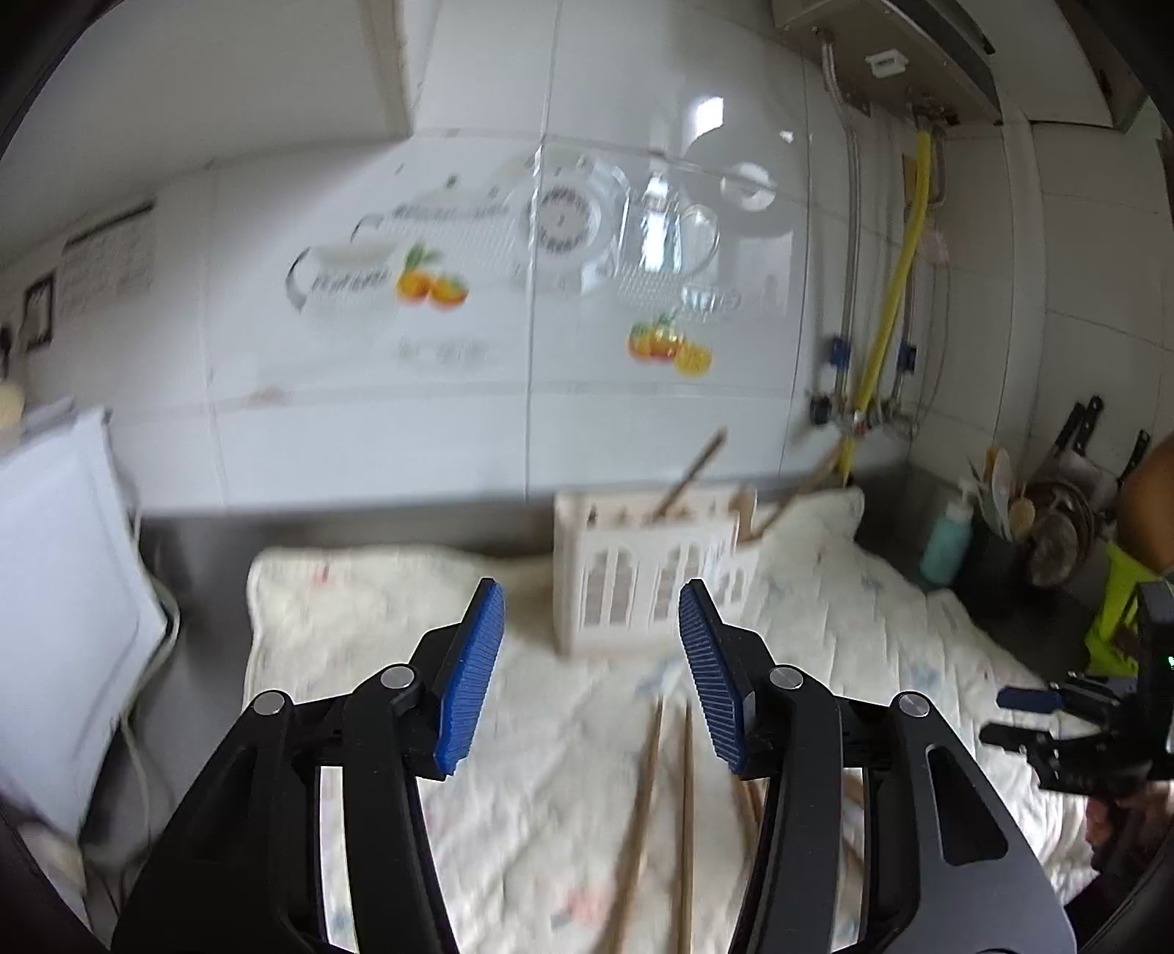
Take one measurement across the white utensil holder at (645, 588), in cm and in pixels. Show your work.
Actual size ≈ 15.7 cm
Opposite edges: (653, 491), (660, 656)
Size in pixels = √((660 − 653)² + (656 − 491)²) = 165 px
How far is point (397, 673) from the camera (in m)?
0.073
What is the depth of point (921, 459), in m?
0.636
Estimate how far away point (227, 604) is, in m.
0.373
